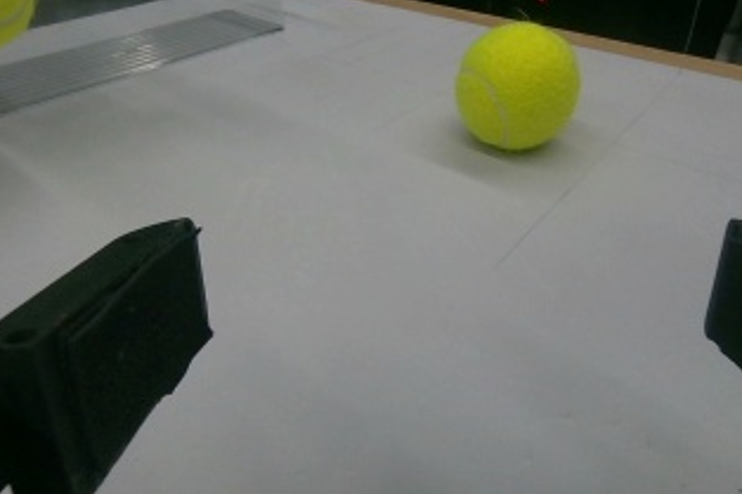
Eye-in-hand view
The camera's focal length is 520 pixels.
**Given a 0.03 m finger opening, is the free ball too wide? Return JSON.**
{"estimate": true}

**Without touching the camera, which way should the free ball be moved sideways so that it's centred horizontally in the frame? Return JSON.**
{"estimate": "left"}

